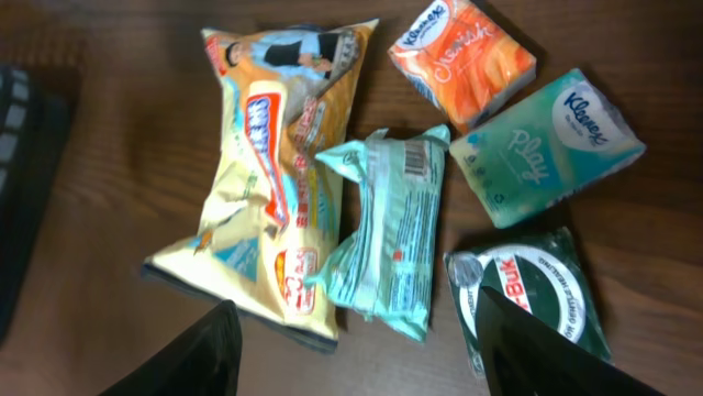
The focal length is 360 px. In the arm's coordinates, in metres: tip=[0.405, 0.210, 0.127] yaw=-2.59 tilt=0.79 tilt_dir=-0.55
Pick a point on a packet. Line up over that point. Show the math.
Packet: at (287, 70)
Spot straight below the gripper: (440, 307)
Gap right in the image ~ -0.068 m
Gap up in the image ~ 0.134 m
Image right, in the arm's axes = (cos(yaw), sin(yaw)) = (cos(-2.59), sin(-2.59)) = (-0.852, -0.524)
Image up, in the arm's axes = (-sin(yaw), cos(yaw)) = (0.524, -0.852)
Move = gap right * image right + gap up * image up = -0.068 * (-0.852, -0.524) + 0.134 * (0.524, -0.852) = (0.128, -0.079) m
Target = tip + move = (0.405, 0.210) + (0.128, -0.079) = (0.533, 0.131) m
Distance to move = sqrt(0.128**2 + (-0.079)**2) = 0.150 m
Lined up to begin with (within 0.02 m)? 0.150 >= 0.02, so no
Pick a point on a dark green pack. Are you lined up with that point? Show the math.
Dark green pack: at (531, 264)
Spot straight below the gripper: (440, 307)
Gap right in the image ~ 0.049 m
Gap up in the image ~ 0.021 m
Image right, in the arm's axes = (cos(yaw), sin(yaw)) = (cos(-2.59), sin(-2.59)) = (-0.852, -0.524)
Image up, in the arm's axes = (-sin(yaw), cos(yaw)) = (0.524, -0.852)
Move = gap right * image right + gap up * image up = 0.049 * (-0.852, -0.524) + 0.021 * (0.524, -0.852) = (-0.031, -0.044) m
Target = tip + move = (0.405, 0.210) + (-0.031, -0.044) = (0.374, 0.166) m
Distance to move = sqrt((-0.031)**2 + (-0.044)**2) = 0.054 m
Lined up (within 0.02 m)? 0.054 >= 0.02, so no
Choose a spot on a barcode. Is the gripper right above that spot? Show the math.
Barcode: at (415, 155)
Spot straight below the gripper: (440, 307)
Gap right in the image ~ -0.003 m
Gap up in the image ~ 0.084 m
Image right, in the arm's axes = (cos(yaw), sin(yaw)) = (cos(-2.59), sin(-2.59)) = (-0.852, -0.524)
Image up, in the arm's axes = (-sin(yaw), cos(yaw)) = (0.524, -0.852)
Move = gap right * image right + gap up * image up = -0.003 * (-0.852, -0.524) + 0.084 * (0.524, -0.852) = (0.047, -0.070) m
Target = tip + move = (0.405, 0.210) + (0.047, -0.070) = (0.452, 0.140) m
Distance to move = sqrt(0.047**2 + (-0.070)**2) = 0.084 m
Lined up (within 0.02 m)? 0.084 >= 0.02, so no
